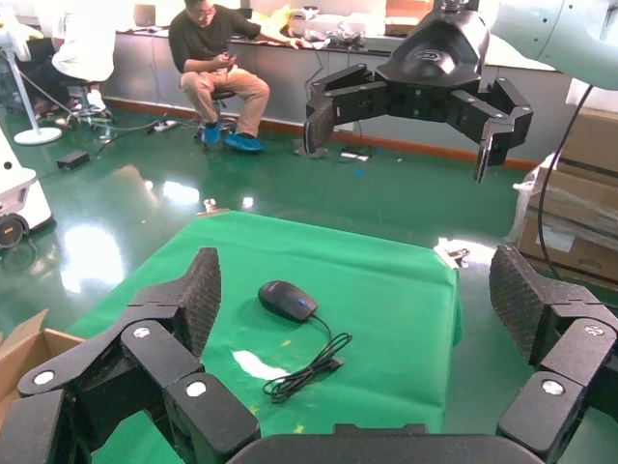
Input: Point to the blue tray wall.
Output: No blue tray wall in this image.
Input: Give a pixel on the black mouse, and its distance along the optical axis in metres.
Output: (287, 301), 0.70 meters
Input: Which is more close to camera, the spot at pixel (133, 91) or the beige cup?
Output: No beige cup in this image.
